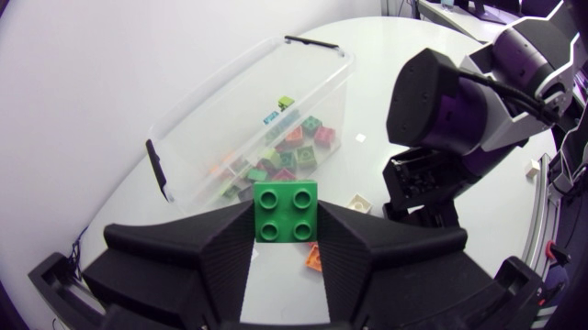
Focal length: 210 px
**Which is the more faraway one, the green brick at (x=287, y=206) or the spot at (x=116, y=178)?**
The spot at (x=116, y=178)

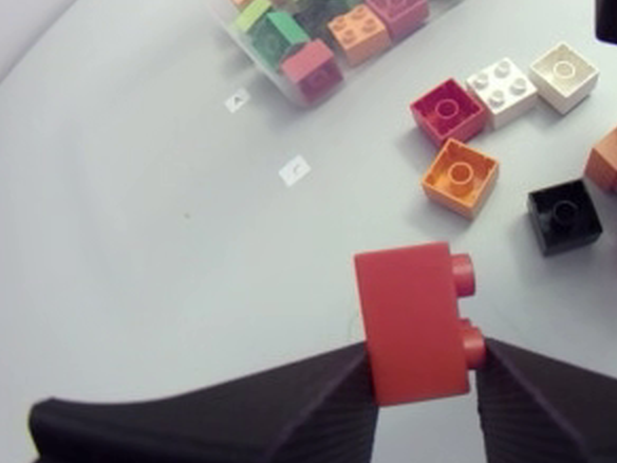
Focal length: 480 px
**Which is the more faraway one, the spot at (x=484, y=356) or the spot at (x=119, y=62)?**
The spot at (x=119, y=62)

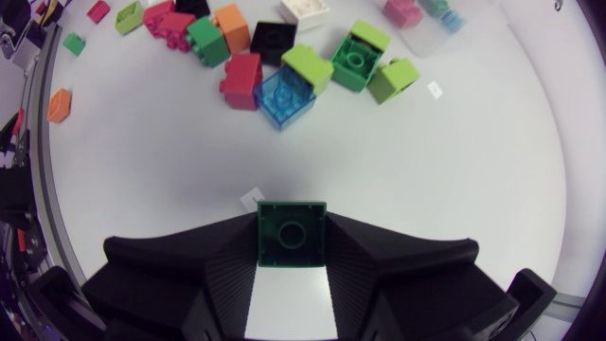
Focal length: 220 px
**Which is the more faraway one, the spot at (x=273, y=98) or the spot at (x=425, y=66)?**
The spot at (x=425, y=66)

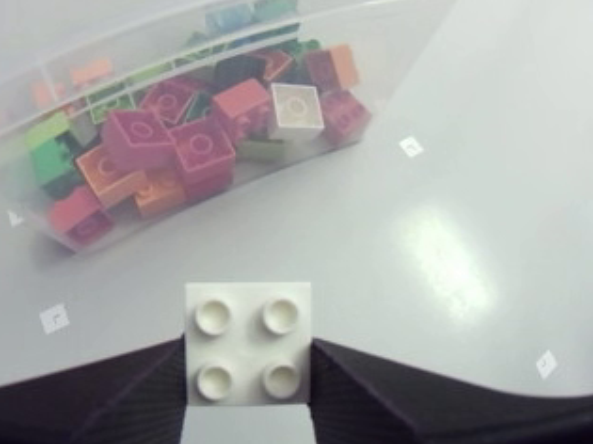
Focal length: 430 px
**Which is the more faraway one, the spot at (x=130, y=433) or the white duplo brick at (x=249, y=343)?**
The white duplo brick at (x=249, y=343)

